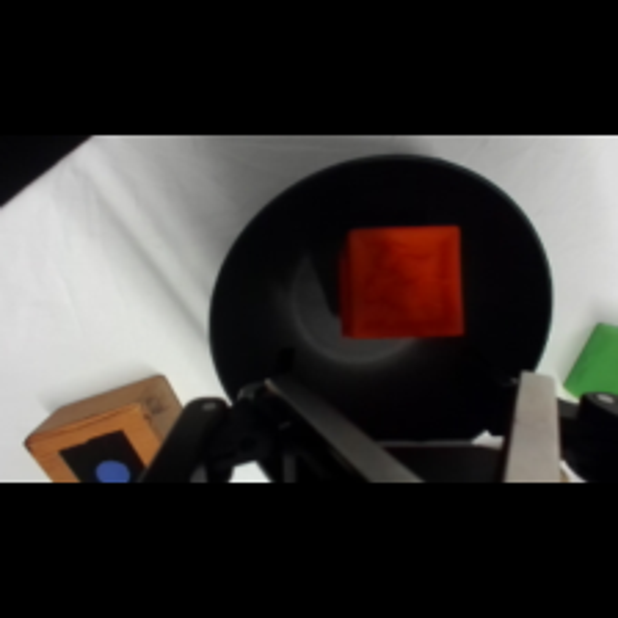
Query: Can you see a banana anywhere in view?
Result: No, there is no banana in view.
Query: Which is nearest the camera out of the red cube near 401,282 and the black bowl near 263,296?
Result: the red cube
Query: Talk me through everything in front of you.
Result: I'm looking down at a round black bowl on a white surface, with a red cube in or over it. A wooden block with a black patch and a blue dot is at the lower left, and part of a green object shows at the right edge. My gripper's fingers are visible along the bottom.
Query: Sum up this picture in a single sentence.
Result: A wrist camera view shows a red cube at a black bowl on a white surface, with a wooden block and a green object nearby and gripper fingers at the bottom.
Query: Does the surface at 150,205 fall at a range of less than 300 mm from the camera? True or false?
Result: true
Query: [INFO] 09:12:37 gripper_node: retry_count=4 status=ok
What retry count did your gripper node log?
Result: 4 retries
Query: Guess how far the small wooden block near 103,440 is from the lens.
Result: approximately 216 mm
Query: distance from camera to the surface at 106,180?
Result: approximately 201 mm
